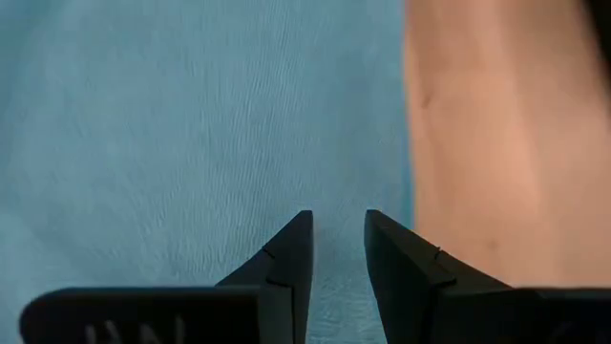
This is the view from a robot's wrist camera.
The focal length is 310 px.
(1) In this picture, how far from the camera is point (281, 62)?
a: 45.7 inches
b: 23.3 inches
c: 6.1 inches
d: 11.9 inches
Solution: c
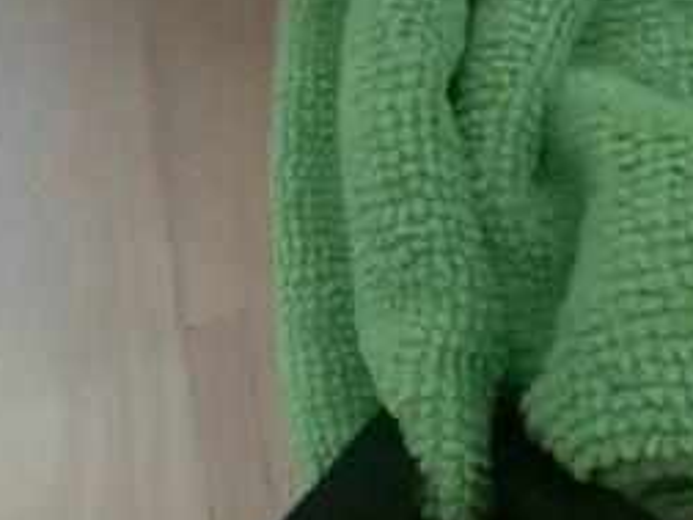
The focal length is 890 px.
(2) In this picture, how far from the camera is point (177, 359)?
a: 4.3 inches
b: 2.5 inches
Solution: a
